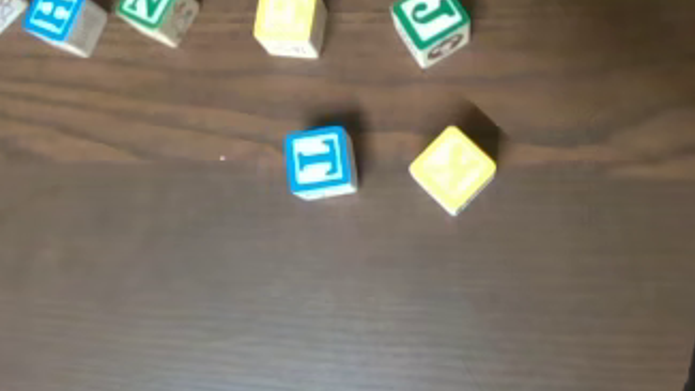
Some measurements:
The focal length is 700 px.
Would moving right or moving left take the gripper toward the green block @ 433,16? Answer: right
If the yellow cube @ 450,169 moves to the left, does it get farther from the gripper? Write 1 for yes and 0 for no. Answer: 0
To bring the yellow cube @ 450,169 over to the green block @ 433,16, does the robot need to move it down or up in the image? Answer: up
Is the gripper's fingertip position short of the green block @ 433,16 after moving 12 cm forward? Write 1 for yes and 0 for no. Answer: 1
